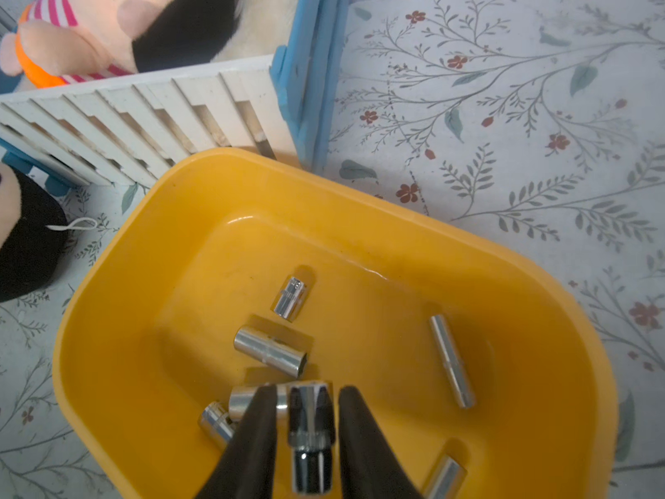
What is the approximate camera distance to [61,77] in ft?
0.587

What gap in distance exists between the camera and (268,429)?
76mm

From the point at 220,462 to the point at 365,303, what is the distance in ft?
0.448

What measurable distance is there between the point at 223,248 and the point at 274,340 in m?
0.087

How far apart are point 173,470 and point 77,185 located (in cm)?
30.6

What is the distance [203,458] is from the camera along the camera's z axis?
15.2 cm

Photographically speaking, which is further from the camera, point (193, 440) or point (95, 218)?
point (95, 218)

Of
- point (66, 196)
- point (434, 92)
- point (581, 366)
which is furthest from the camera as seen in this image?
point (66, 196)

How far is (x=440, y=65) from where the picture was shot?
0.856ft

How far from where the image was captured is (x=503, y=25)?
26.6 cm

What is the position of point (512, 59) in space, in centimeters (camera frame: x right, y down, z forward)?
(15.1, -15.0, 25.0)

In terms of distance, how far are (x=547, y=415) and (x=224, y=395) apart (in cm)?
17.3

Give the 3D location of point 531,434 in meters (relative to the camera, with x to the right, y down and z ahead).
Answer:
(0.086, 0.075, 0.132)

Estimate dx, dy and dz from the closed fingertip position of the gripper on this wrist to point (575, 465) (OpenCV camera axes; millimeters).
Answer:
(91, 20, 10)

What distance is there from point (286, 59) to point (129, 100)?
0.112m

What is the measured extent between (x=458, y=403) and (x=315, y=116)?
190 mm

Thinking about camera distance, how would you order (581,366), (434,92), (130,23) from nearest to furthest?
(581,366) → (130,23) → (434,92)

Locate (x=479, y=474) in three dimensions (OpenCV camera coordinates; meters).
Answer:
(0.073, 0.107, 0.152)

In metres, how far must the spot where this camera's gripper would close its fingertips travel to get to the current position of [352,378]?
0.087

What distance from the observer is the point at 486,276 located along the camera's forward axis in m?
0.141

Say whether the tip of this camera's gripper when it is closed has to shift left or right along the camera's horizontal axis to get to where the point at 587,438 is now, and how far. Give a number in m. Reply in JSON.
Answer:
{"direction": "right", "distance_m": 0.095}

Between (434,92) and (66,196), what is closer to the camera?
(434,92)

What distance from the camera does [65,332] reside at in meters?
0.146

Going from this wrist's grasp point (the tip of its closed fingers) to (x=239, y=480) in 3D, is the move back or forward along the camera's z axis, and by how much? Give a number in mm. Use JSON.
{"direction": "back", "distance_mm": 38}

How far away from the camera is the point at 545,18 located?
0.261 meters

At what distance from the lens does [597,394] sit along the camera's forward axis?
0.349 feet
